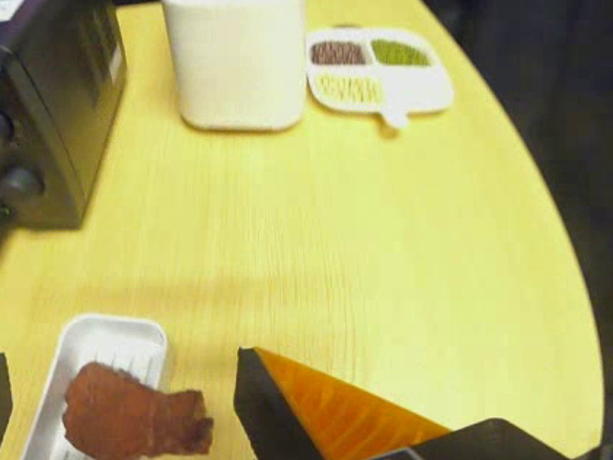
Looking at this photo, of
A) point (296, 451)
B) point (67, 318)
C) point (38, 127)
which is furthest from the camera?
point (67, 318)

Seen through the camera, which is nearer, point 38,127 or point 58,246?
point 38,127

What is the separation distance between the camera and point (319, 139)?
43.7 cm

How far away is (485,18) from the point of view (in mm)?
844

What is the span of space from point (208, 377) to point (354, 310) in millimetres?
113

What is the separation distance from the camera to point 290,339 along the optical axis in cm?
32.4

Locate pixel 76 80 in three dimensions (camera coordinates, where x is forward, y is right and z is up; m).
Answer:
(0.323, -0.174, 0.134)

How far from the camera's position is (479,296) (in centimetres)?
35.2

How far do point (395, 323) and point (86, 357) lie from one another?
0.212m

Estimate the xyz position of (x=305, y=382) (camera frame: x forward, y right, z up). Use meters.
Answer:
(0.132, 0.003, -0.049)

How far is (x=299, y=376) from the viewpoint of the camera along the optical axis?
0.443 ft

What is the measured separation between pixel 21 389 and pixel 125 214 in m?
0.184

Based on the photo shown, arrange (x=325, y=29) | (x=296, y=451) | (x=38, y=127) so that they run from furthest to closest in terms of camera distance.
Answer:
1. (x=325, y=29)
2. (x=38, y=127)
3. (x=296, y=451)

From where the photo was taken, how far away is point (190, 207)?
38.3 centimetres

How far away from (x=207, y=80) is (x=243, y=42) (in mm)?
55

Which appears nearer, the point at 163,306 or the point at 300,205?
the point at 163,306

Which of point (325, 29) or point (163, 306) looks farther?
point (325, 29)

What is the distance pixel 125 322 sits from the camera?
0.279 meters

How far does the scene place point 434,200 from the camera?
0.403m

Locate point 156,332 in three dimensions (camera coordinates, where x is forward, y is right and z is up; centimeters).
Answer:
(28.6, -9.0, -7.6)

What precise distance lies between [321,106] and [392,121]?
0.075 meters

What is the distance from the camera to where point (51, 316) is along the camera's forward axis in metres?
0.313

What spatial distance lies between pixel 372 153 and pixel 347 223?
0.090 metres
